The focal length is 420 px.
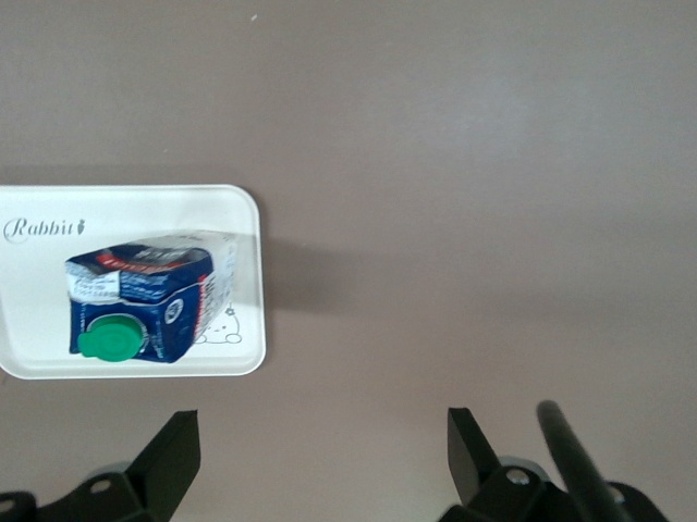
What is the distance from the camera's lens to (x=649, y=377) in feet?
1.716

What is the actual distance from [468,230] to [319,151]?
184 mm

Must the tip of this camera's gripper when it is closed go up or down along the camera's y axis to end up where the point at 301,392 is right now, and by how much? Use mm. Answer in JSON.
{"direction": "down", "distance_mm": 97}

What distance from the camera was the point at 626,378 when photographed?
0.522m

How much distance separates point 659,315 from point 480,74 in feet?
1.176

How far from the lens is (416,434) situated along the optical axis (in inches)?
20.86

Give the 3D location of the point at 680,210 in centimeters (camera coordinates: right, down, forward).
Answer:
(37.2, -5.9, 47.1)

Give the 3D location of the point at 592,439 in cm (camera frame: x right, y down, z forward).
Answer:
(31.4, 23.1, 54.2)

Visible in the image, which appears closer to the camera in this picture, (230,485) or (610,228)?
(610,228)

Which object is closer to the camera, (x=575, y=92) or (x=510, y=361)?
(x=575, y=92)

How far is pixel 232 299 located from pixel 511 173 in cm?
33.6

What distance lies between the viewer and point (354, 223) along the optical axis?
0.461 meters

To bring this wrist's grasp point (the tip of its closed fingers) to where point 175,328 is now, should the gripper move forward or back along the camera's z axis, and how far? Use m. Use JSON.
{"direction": "forward", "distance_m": 0.123}

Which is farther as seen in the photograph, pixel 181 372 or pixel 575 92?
pixel 181 372

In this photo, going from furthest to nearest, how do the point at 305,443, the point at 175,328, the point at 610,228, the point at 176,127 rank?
the point at 305,443
the point at 610,228
the point at 176,127
the point at 175,328

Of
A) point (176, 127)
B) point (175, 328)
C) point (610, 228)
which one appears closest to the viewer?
point (175, 328)

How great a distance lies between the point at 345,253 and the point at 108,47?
31.3cm

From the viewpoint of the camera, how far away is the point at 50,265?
450mm

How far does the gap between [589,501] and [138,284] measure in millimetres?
251

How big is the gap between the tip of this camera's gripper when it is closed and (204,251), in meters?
0.222

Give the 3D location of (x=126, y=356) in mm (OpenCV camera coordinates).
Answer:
(-144, 60, 268)

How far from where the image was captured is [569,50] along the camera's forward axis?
0.426 m

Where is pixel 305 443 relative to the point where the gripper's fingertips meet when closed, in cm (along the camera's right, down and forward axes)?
(-4.7, 16.7, 36.3)

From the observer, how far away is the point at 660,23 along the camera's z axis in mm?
423

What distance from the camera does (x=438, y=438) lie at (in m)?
0.533

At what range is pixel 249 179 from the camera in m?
0.445
